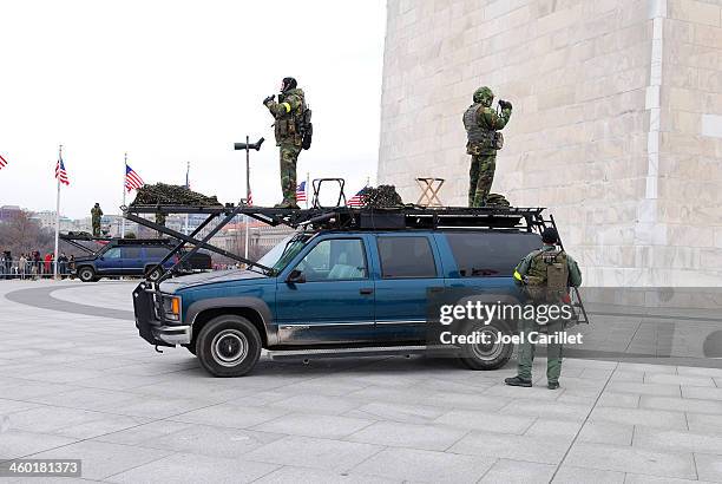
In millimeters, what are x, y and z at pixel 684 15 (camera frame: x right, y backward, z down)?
(9006, -19344, -6283)

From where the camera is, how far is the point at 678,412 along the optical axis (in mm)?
7105

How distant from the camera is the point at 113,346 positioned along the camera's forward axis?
11.0 meters

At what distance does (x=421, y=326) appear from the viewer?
29.6ft

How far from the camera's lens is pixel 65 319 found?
14914 mm

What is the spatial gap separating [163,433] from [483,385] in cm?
409

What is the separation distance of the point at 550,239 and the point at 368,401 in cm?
306

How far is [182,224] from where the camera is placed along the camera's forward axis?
39875 millimetres

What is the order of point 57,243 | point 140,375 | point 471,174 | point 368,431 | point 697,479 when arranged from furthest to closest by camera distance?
1. point 57,243
2. point 471,174
3. point 140,375
4. point 368,431
5. point 697,479

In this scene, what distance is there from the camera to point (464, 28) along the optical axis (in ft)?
87.4

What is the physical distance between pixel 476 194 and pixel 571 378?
194 inches

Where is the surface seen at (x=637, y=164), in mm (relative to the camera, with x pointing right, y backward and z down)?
(7725, -19422, -2158)

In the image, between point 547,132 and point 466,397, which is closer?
point 466,397

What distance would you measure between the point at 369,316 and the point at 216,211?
2.50m

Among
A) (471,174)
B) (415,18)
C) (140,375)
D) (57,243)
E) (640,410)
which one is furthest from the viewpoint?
(57,243)

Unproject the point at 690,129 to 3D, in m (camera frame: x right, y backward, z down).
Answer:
(9.17, -19.34, -3.13)

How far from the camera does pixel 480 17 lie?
2580 cm

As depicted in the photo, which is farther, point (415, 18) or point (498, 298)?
point (415, 18)

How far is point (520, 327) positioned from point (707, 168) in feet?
44.2

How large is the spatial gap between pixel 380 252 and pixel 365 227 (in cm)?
42

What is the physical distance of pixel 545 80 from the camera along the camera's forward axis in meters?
22.8

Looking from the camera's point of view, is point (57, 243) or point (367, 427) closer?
point (367, 427)

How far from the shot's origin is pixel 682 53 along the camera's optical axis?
63.3ft
